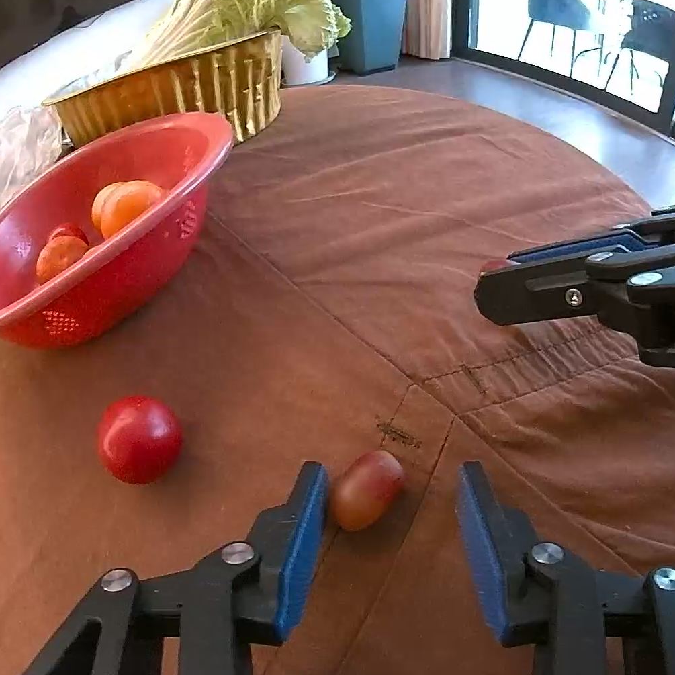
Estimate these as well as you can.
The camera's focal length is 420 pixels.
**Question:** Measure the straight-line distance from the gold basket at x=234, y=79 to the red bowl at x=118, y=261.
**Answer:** 21.1 centimeters.

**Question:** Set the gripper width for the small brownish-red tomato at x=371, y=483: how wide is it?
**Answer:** 1.7 centimeters.

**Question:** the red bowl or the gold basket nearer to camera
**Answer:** The red bowl.

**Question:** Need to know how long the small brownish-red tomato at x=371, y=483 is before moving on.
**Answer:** 2.5 centimeters.

